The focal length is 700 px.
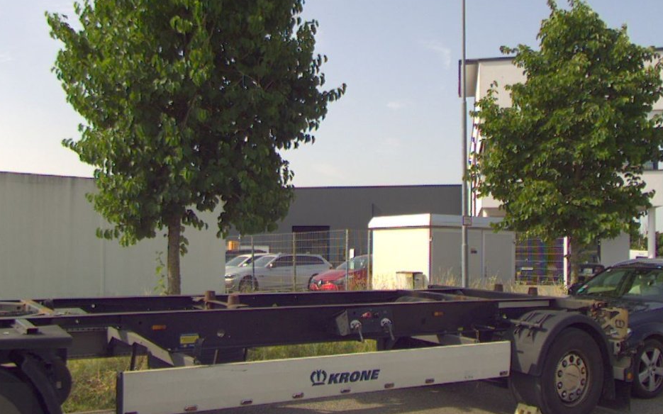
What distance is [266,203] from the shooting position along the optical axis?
326 inches

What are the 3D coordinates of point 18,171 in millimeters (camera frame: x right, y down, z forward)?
(-6481, -716, 13953)

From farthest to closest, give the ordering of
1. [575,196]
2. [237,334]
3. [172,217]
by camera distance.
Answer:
[575,196]
[172,217]
[237,334]

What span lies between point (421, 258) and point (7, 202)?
9287 mm

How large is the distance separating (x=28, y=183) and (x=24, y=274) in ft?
5.91

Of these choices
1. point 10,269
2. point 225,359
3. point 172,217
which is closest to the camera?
point 225,359

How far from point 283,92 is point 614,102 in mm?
6045

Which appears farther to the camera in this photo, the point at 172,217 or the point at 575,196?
the point at 575,196

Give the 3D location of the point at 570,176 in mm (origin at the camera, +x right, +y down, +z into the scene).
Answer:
(3842, -456, 11774)

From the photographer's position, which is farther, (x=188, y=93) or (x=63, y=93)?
(x=63, y=93)

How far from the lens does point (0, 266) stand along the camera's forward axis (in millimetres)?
13635

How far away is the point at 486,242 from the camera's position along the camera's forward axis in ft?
58.2

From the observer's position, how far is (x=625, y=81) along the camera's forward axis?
37.6ft

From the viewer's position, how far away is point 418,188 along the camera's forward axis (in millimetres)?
71035

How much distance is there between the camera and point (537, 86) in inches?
467

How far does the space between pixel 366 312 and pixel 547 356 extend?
191cm

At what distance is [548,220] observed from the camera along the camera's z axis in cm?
1173

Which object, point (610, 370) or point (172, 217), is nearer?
point (610, 370)

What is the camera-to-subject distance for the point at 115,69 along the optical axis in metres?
6.93

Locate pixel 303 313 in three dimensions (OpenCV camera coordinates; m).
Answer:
(-0.24, 0.84, 5.66)

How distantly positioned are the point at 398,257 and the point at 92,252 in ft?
23.9

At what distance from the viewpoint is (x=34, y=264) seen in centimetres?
1403

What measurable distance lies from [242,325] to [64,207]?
1056 cm
